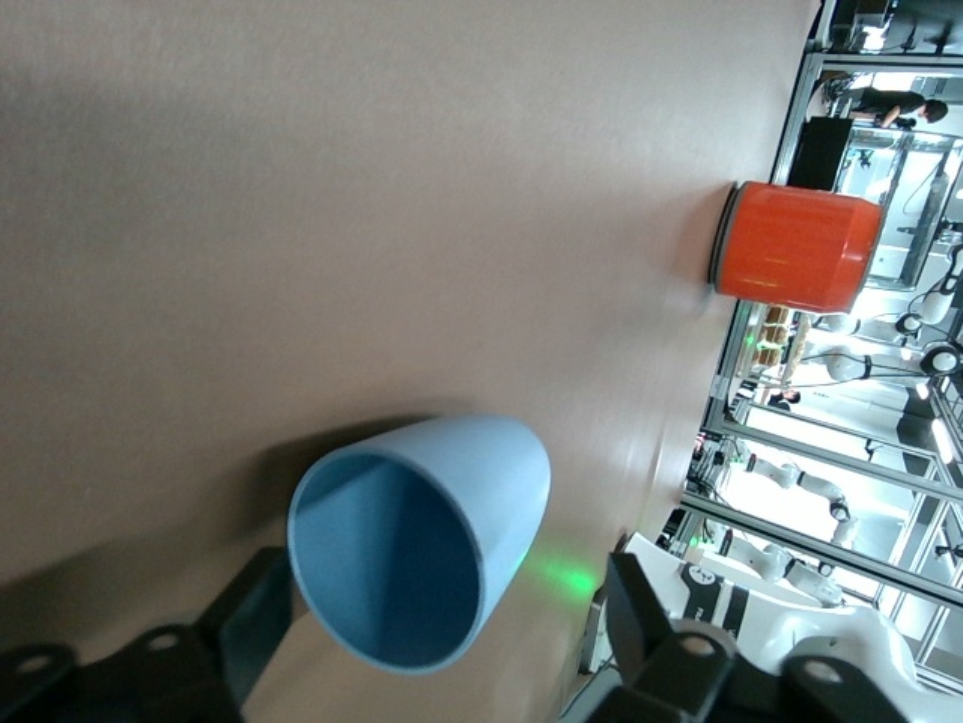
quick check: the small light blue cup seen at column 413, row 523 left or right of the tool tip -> left
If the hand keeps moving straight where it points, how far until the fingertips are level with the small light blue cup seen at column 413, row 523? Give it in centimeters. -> around 8.8 cm
